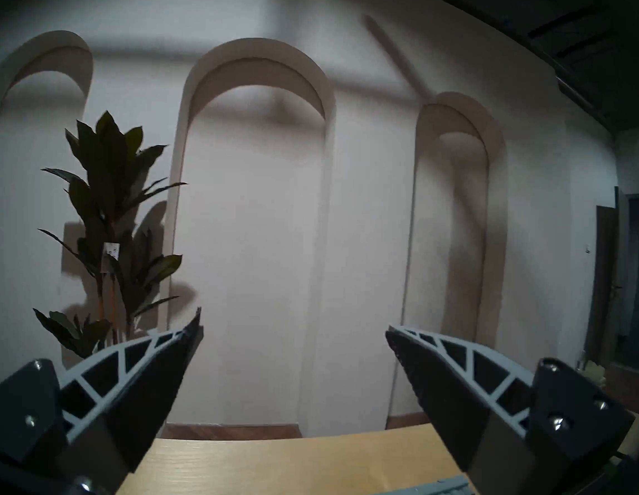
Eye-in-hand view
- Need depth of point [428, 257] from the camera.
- ~1831 millimeters
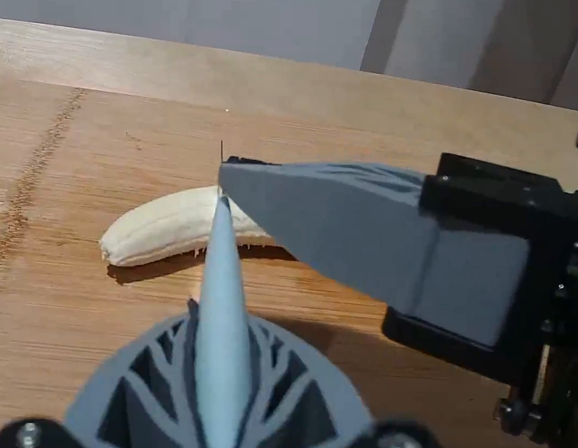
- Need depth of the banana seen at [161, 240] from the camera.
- ~207 millimeters
